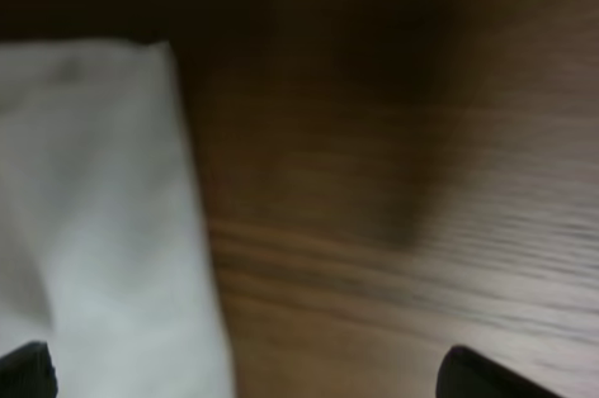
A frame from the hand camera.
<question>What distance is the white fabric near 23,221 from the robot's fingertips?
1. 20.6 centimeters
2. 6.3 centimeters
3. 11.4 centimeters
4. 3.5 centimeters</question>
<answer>3. 11.4 centimeters</answer>
